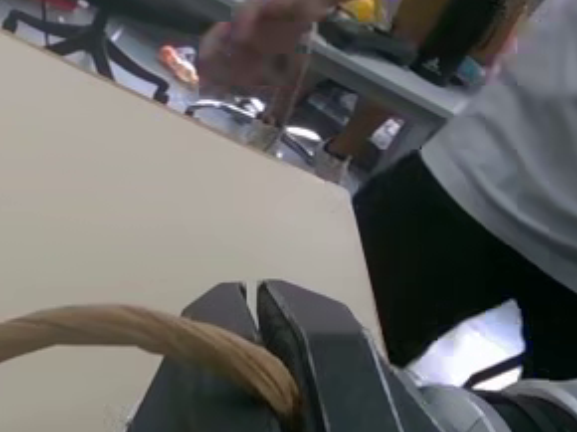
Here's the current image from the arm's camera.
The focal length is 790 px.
I'd like the distance from the camera to point (476, 417). (Unit: cm) No need to be exact.
28 cm from the camera.
I'd like the distance from the camera to point (494, 194). (Unit: cm) No need to be exact.
89 cm from the camera.
I'd like the distance from the camera to point (526, 325). (Unit: cm) No need to be exact.
94 cm from the camera.
I'd like the distance from the camera to point (329, 208). (Unit: cm) No need to be exact.
80 cm from the camera.
